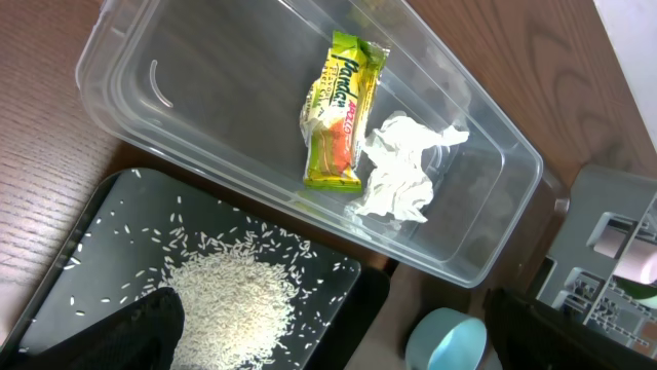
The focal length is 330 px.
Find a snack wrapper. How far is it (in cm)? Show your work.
Position in the image: (336, 109)
Endpoints: (304, 106), (367, 118)
Apparent size = sqrt((367 - 304)^2 + (118 - 106)^2) = 64 px
Real size: about 5.1 cm
Distance = focal length * real size / apparent size = 330 * 5.1 / 64 = 26.3 cm
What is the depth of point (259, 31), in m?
0.250
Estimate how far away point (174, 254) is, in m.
0.261
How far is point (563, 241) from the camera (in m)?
0.528
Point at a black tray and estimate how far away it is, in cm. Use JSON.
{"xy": [133, 200], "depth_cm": 23.7}
